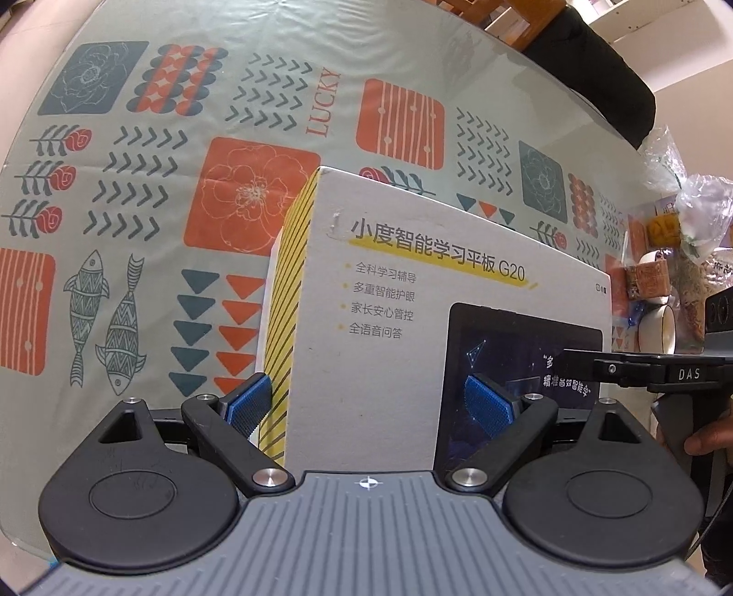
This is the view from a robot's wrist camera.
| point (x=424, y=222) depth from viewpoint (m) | 0.15 |
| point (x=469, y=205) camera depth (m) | 0.35 |
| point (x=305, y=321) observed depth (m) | 0.13 |
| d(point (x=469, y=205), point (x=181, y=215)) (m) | 0.28 |
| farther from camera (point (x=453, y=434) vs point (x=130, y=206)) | point (x=130, y=206) |
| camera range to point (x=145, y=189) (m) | 0.22 |
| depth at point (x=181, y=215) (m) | 0.23 |
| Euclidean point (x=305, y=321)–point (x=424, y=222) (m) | 0.07 |
